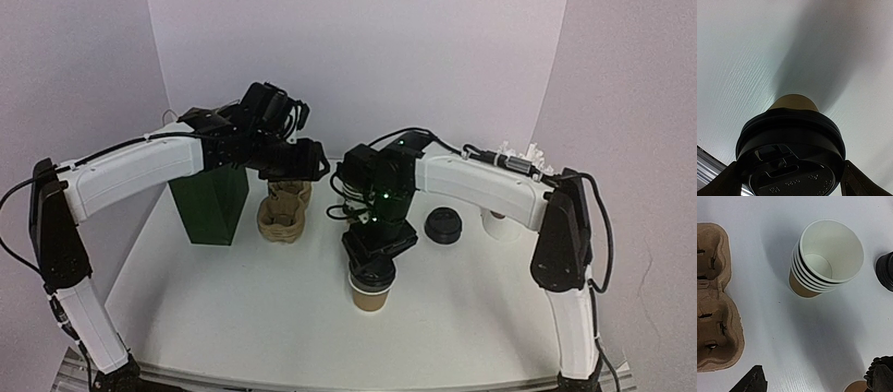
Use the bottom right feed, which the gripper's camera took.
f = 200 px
### What's the z-distance of the brown pulp cup carrier at (x=699, y=295) from the camera? Give it in centimetres.
I'd estimate 22.4 cm.

